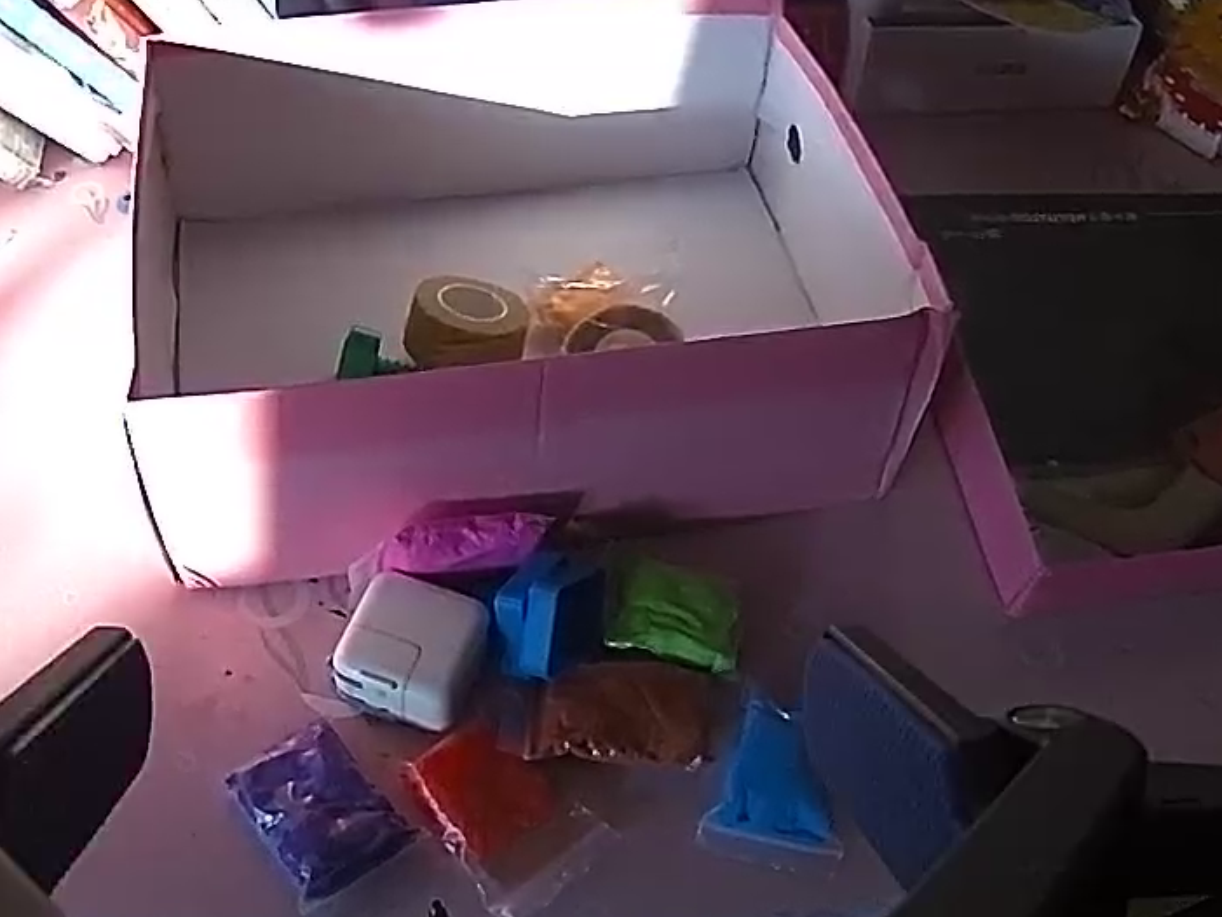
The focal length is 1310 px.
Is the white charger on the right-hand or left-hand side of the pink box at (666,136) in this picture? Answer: Left
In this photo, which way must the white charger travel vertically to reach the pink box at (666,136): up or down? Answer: Up
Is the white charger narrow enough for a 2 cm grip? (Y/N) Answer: N
